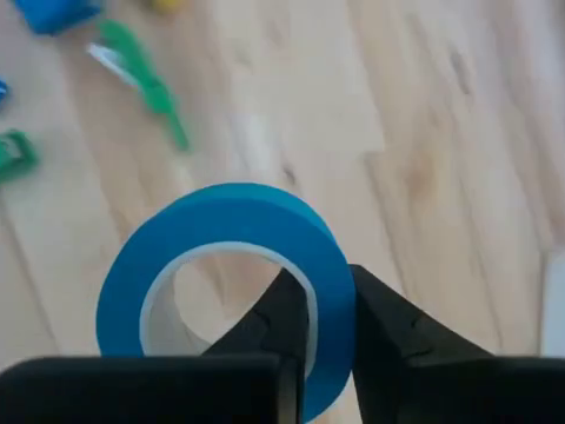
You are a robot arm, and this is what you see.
Query: Need to know if the point at <423, 211> is further from the camera than the point at <159, 251>.
Result: Yes.
Query: how far the point at <127, 189> from the point at <143, 71>
Result: 2.5 inches.
Query: What's the distance between the point at <90, 35> and the point at <191, 266>?
Result: 5.4 inches.
Query: the depth at the point at <90, 35>?
Result: 8.1 inches.
Query: Between the point at <143, 71> and the point at <492, 306>, what's closest to the camera?
Result: The point at <143, 71>.
Query: Distance from the point at <423, 211> to the point at <492, 306>?
Result: 3.7 inches.
Query: Checking: how far is the point at <191, 266> from my camera right now?
Result: 8.5 inches.
